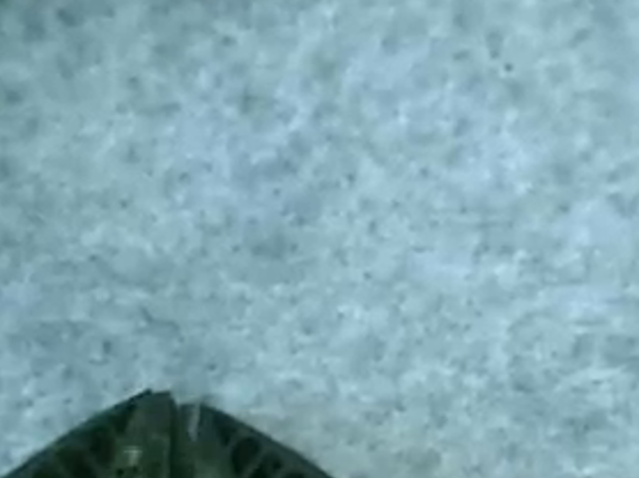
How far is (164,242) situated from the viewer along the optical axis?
0.111 metres

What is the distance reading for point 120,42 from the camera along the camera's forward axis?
10.2 centimetres

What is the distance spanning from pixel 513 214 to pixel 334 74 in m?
0.025

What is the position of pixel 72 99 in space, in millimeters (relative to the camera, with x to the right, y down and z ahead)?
(-25, -14, 104)

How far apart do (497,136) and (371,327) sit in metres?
0.025

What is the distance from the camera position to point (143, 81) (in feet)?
0.341

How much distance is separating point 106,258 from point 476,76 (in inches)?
1.71

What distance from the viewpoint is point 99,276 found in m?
0.112

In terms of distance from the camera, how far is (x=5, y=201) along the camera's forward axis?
108 mm

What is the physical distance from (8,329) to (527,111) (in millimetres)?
61

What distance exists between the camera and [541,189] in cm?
11.0

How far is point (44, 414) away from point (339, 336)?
36 millimetres

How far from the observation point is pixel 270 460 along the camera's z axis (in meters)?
0.107

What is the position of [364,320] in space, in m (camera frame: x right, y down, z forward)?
(0.005, 0.009, 0.116)

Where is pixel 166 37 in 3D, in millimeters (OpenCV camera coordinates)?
(-15, -20, 102)

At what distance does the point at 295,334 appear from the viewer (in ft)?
0.381

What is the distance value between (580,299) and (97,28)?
59 millimetres

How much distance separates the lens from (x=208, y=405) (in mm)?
119
